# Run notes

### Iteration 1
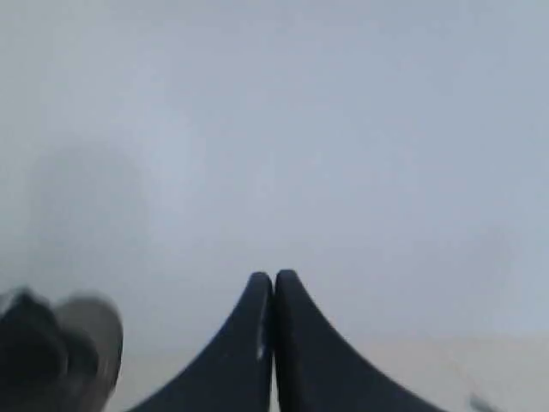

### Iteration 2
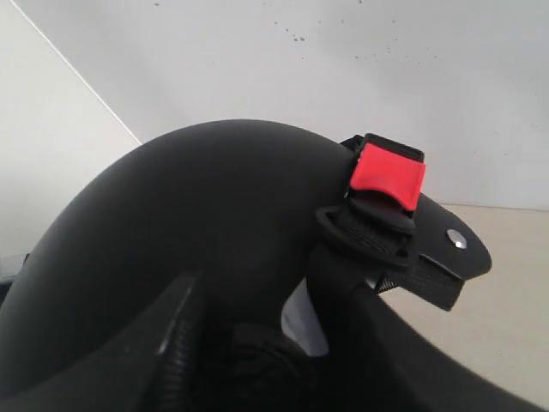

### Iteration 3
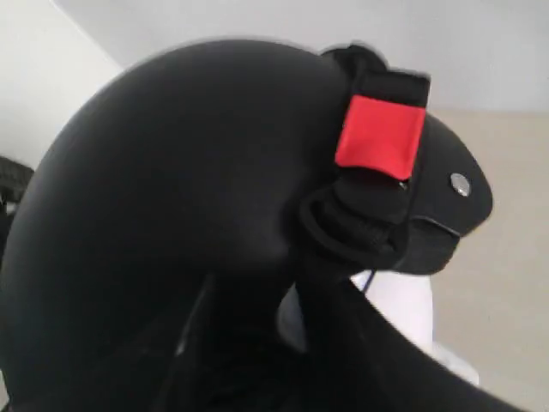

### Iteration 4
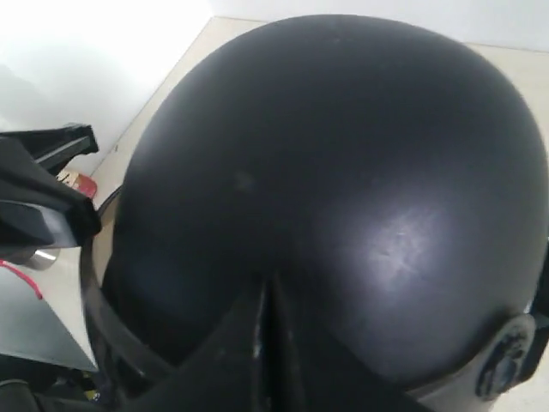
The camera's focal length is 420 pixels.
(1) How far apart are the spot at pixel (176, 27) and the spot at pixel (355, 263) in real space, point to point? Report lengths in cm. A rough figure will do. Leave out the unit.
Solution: 82
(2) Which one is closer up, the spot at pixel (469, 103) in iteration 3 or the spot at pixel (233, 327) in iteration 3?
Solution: spot at pixel (233, 327) in iteration 3
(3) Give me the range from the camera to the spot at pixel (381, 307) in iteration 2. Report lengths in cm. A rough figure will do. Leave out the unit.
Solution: 9
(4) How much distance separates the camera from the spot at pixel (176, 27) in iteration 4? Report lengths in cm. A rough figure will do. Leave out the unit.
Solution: 84
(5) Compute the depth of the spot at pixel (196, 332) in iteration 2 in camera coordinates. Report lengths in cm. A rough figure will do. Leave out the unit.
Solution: 9
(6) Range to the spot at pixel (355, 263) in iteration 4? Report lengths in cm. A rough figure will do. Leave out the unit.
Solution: 12
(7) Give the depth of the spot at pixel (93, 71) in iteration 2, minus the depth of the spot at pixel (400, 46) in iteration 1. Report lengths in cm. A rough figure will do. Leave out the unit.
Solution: 20
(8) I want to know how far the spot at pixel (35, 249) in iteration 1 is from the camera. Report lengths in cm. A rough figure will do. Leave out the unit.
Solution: 48
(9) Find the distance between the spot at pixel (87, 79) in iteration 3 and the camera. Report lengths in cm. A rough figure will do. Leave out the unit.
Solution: 77
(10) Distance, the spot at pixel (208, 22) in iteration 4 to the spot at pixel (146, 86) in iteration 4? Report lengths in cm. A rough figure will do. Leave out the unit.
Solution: 20
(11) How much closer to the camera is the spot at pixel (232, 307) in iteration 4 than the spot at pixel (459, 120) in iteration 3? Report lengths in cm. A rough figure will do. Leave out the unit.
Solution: 48
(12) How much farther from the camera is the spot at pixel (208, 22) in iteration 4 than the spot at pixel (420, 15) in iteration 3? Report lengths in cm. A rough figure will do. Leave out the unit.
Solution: 42
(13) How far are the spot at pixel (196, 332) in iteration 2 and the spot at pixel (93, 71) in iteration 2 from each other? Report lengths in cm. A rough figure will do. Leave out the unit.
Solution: 70
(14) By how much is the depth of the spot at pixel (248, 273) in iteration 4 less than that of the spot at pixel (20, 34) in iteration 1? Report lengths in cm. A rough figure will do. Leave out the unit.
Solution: 31
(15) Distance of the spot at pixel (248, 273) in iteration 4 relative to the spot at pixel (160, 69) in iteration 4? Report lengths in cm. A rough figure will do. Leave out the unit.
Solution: 81
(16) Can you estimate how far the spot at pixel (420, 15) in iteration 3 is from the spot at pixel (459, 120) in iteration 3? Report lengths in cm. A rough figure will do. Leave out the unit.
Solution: 16
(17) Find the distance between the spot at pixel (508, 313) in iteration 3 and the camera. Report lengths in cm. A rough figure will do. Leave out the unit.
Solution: 44
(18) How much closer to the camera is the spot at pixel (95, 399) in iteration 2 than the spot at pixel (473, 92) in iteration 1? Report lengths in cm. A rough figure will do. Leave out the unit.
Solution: 46
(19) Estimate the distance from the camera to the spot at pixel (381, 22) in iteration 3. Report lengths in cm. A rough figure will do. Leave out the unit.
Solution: 51
